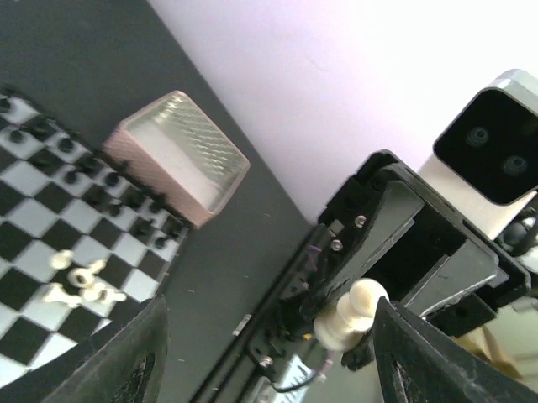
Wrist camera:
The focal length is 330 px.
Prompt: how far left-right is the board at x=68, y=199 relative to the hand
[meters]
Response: 0.222 to the left

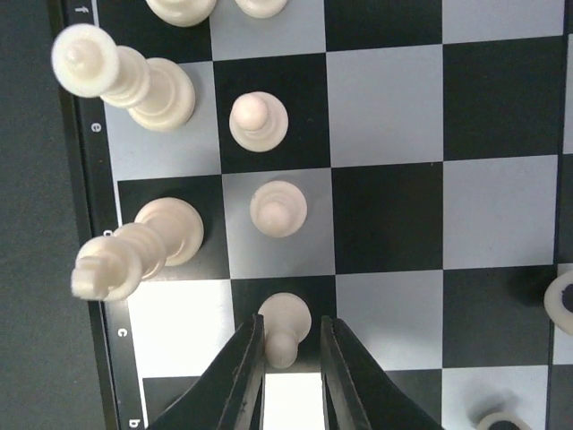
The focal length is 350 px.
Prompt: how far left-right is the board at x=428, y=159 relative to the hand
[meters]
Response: 0.038 to the right

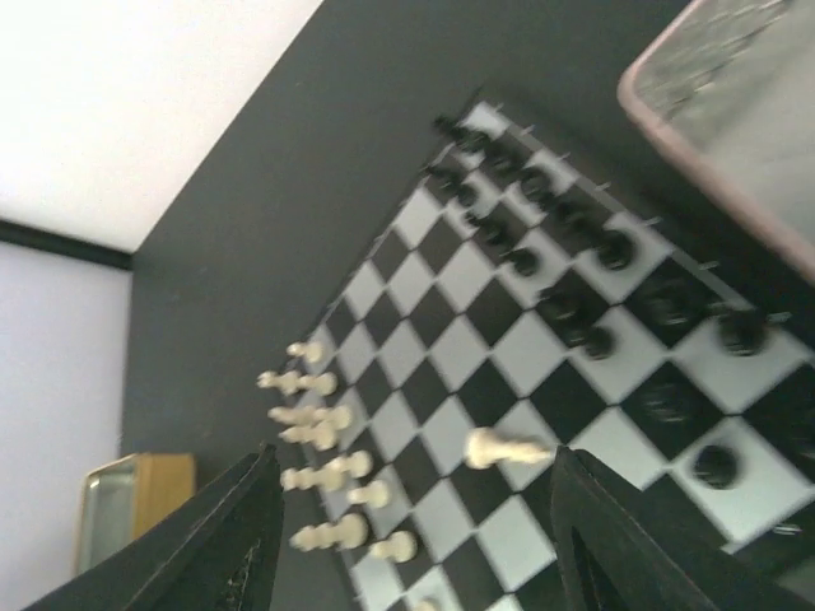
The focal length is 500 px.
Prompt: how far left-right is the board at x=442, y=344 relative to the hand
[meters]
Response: 0.017 to the right

